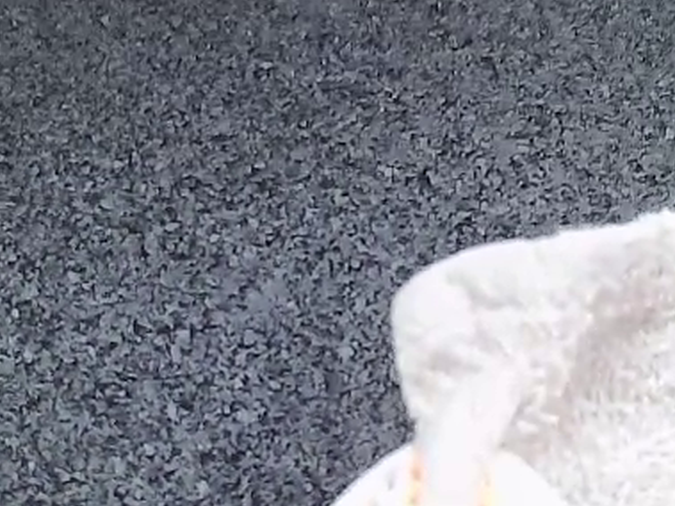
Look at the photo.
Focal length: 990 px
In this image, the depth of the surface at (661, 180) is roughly 193mm.
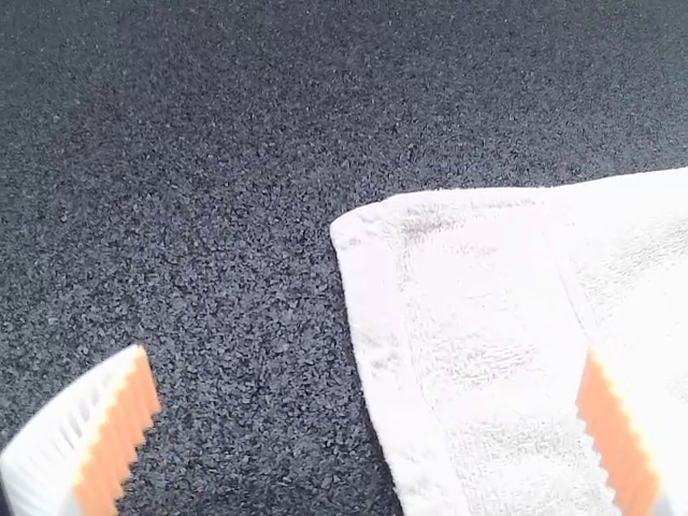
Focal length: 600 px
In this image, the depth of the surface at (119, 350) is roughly 173mm.
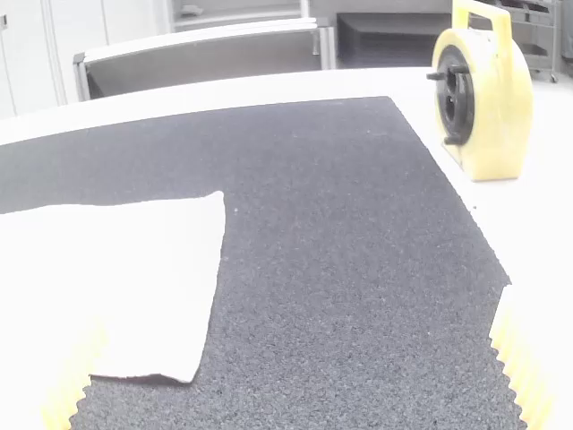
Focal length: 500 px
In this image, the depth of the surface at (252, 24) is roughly 1398mm.
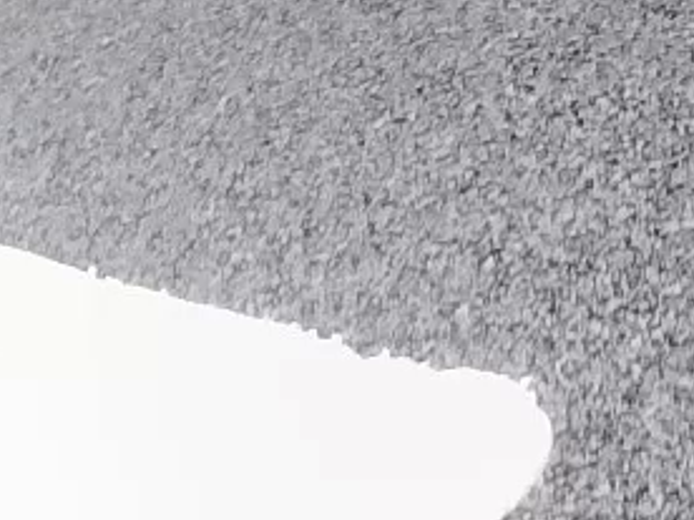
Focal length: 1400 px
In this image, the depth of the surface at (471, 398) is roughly 193mm.
